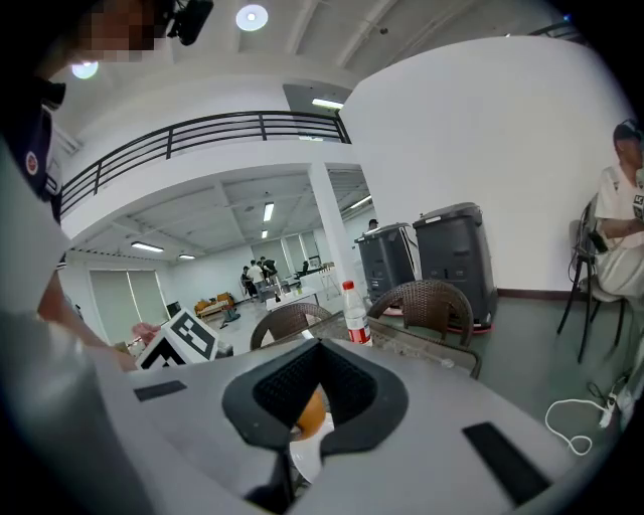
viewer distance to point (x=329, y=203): 6.6 ft.
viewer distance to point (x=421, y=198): 5.2 ft.
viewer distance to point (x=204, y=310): 13.5 ft.
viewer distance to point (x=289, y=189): 9.9 ft.
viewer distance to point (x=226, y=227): 11.8 ft.
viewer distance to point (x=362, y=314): 1.3 ft.
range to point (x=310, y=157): 6.3 ft.
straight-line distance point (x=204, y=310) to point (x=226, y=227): 9.4 ft.
